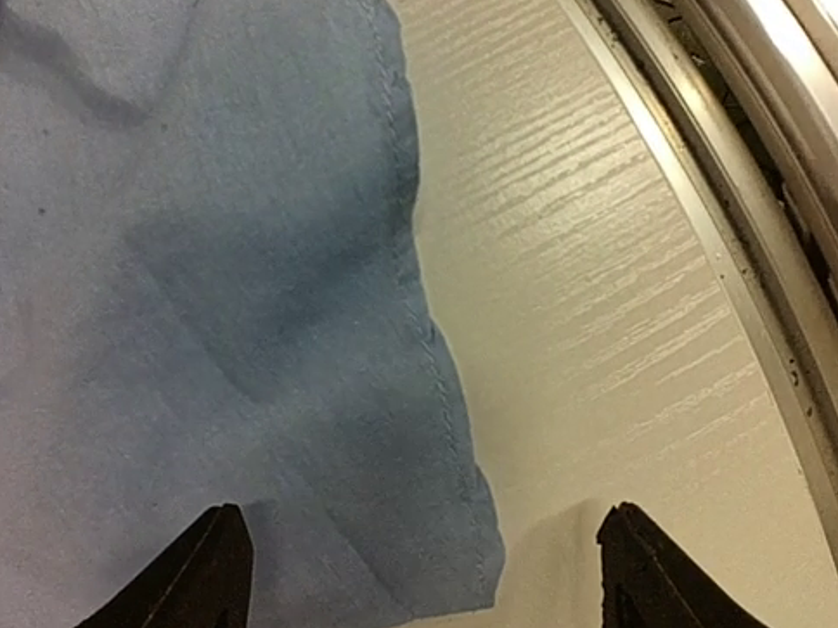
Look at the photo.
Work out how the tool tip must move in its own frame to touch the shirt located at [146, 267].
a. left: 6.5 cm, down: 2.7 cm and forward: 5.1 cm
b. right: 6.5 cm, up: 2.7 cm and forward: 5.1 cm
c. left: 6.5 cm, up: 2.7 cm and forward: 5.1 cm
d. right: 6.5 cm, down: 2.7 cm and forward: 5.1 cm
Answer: c
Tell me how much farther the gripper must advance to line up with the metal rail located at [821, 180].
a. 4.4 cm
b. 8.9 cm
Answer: a
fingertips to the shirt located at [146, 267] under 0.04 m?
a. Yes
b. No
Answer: b
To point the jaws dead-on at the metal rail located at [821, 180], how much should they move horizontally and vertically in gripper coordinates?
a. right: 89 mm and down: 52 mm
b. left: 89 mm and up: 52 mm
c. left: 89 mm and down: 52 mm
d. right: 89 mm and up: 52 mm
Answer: d
